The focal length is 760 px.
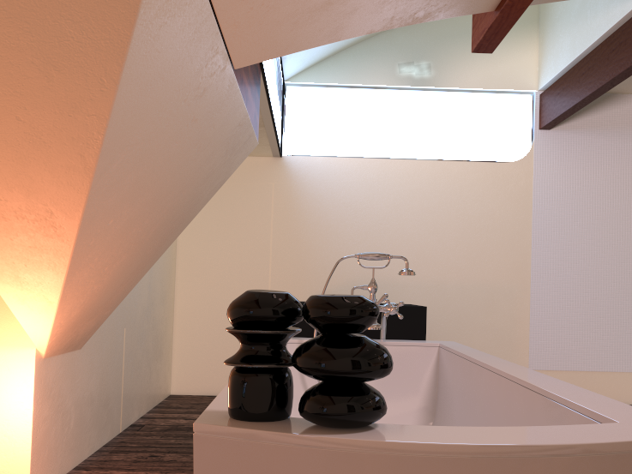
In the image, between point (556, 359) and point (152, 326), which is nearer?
point (152, 326)

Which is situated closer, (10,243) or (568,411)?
(568,411)

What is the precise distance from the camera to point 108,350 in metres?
4.07

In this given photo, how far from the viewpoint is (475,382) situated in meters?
2.37

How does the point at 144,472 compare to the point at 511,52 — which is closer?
the point at 144,472

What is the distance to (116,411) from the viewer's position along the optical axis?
4.28 metres

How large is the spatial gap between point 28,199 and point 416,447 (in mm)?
1506

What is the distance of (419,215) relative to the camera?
6.07 meters

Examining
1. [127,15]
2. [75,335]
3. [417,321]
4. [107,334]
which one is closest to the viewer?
[127,15]

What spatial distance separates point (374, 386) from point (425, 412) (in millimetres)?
231

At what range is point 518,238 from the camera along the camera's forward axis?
6063 millimetres

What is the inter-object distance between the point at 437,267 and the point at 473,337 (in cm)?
63

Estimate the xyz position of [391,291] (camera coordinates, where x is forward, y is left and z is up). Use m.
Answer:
(6.02, -0.60, -0.44)

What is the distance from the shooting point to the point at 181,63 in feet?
6.62

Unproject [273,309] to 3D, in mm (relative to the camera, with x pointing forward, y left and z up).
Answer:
(1172, 66, -113)

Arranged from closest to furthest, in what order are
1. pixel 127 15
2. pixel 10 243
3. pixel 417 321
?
pixel 127 15 < pixel 10 243 < pixel 417 321

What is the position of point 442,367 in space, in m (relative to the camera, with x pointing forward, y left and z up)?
(3.00, -0.50, -0.52)

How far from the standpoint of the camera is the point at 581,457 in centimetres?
106

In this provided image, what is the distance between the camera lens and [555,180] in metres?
6.10

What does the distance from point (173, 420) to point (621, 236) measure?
3.78m

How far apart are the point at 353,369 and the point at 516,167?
5.31 metres

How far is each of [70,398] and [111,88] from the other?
2080mm

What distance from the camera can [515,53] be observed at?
6224 millimetres
